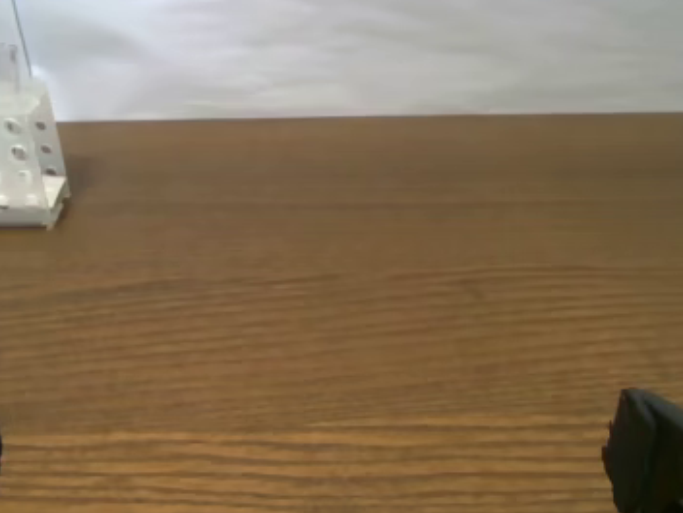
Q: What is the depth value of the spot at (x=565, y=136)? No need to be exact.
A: Roughly 61 centimetres from the viewpoint.
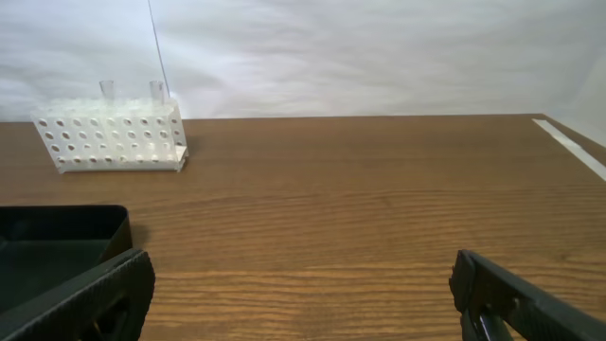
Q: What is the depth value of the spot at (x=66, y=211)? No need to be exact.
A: Roughly 32 centimetres from the viewpoint.
